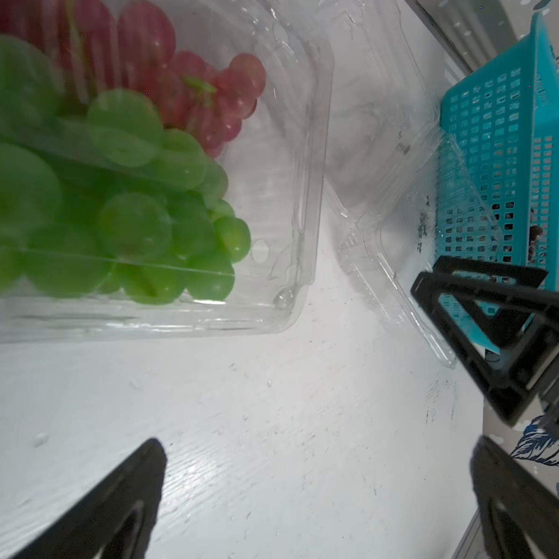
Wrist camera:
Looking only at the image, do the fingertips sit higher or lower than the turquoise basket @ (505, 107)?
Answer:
In the image, the fingertips appear lower than the turquoise basket @ (505, 107).
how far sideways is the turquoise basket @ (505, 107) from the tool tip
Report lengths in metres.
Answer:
For the turquoise basket @ (505, 107): 0.200m right.
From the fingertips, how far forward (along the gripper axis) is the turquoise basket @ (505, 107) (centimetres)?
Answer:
I'd say 30.7cm.
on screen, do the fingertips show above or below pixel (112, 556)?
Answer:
The fingertips appear above pixel (112, 556) in the camera image.
